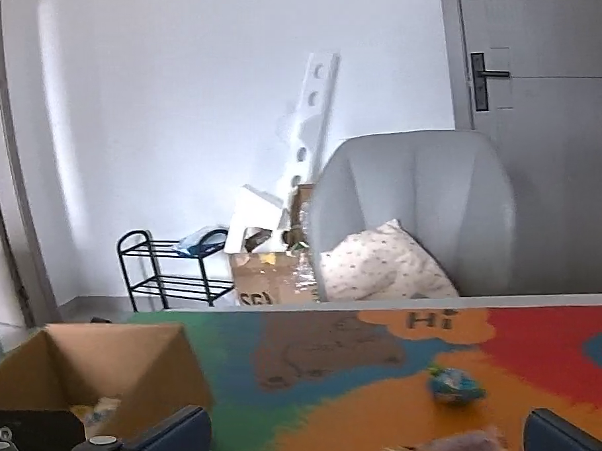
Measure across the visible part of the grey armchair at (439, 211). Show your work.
True span ≈ 46.5 cm
Opposite edges: (310, 205), (517, 216)
Apparent span = √((517 - 310)² + (216 - 205)²) = 207 px
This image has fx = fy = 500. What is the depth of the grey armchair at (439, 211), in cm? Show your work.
Distance from the camera = focal length × true span / apparent span = 500 × 46.5 / 207 = 112.3 cm
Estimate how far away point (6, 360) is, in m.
0.330
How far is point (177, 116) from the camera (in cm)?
213.8
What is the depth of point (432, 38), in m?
1.750
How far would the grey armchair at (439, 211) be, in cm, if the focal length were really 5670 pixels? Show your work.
Distance from the camera = focal length × true span / apparent span = 5670 × 46.5 / 207 = 1273.7 cm
